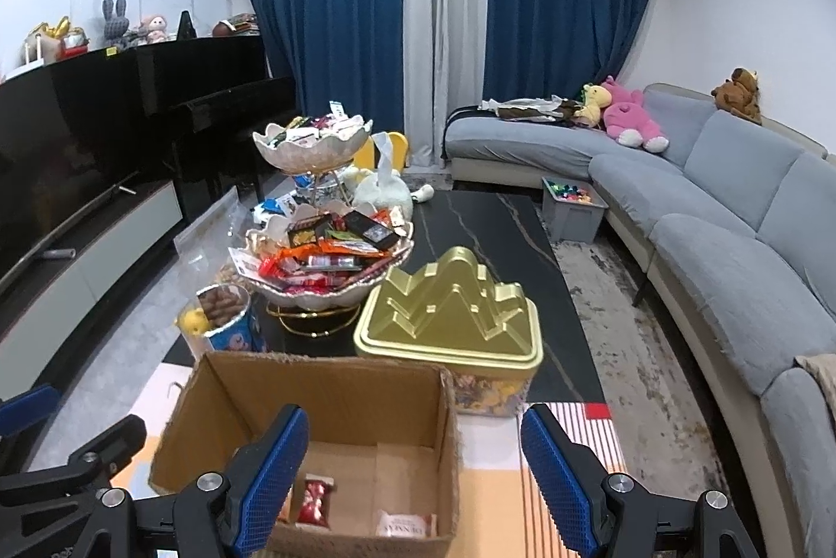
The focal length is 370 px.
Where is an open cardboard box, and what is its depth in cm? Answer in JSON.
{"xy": [221, 416], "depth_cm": 32.8}
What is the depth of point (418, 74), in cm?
208.5
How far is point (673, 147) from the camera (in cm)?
155.2
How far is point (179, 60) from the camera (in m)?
1.271
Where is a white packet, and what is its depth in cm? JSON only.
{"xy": [404, 524], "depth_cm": 30.0}
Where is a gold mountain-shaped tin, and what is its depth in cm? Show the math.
Location: (451, 316)
Edges: (380, 283), (536, 371)
Span in the image = sqrt((536 - 380)**2 + (371 - 283)**2) = 179 px
Physical span ~ 19.1 cm
Depth = focal length * physical span / span in the image = 370 * 19.1 / 179 = 39.5 cm
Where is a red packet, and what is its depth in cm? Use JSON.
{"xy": [314, 502], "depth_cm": 32.1}
